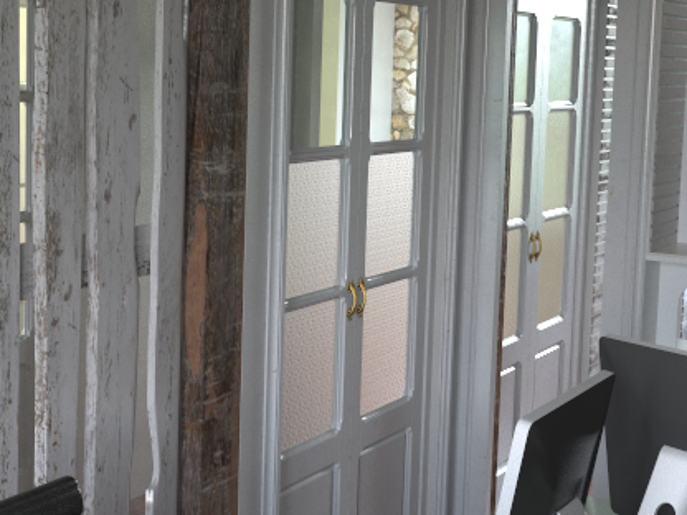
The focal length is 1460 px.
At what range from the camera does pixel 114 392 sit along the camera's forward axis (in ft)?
10.9

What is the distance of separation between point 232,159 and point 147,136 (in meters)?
2.26

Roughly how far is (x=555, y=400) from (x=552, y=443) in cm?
9

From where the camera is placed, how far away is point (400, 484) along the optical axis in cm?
482

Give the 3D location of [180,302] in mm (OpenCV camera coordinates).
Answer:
(-393, 109, 3567)

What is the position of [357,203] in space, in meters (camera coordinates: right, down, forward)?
(0.04, -0.16, 4.33)

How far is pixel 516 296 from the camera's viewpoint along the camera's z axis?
18.5ft

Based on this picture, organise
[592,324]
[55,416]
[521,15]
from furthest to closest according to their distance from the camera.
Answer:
[592,324] > [521,15] > [55,416]

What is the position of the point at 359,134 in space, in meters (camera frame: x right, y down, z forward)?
(0.05, -0.36, 4.30)

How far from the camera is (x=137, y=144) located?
10.9ft

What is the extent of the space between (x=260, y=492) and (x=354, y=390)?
2.10 ft

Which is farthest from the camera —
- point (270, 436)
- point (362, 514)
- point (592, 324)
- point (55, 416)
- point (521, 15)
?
point (592, 324)

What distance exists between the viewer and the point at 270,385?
152 inches

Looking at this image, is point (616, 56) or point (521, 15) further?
point (521, 15)

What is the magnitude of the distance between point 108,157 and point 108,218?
135 mm

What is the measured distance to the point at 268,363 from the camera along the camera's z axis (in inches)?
151

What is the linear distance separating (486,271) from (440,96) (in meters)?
0.62

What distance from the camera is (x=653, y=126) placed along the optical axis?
15.2ft

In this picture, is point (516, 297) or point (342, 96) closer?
point (342, 96)

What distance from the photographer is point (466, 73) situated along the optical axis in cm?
485

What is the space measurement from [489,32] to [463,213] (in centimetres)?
62

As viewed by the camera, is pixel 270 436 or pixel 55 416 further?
pixel 270 436

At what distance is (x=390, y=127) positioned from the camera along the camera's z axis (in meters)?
4.51
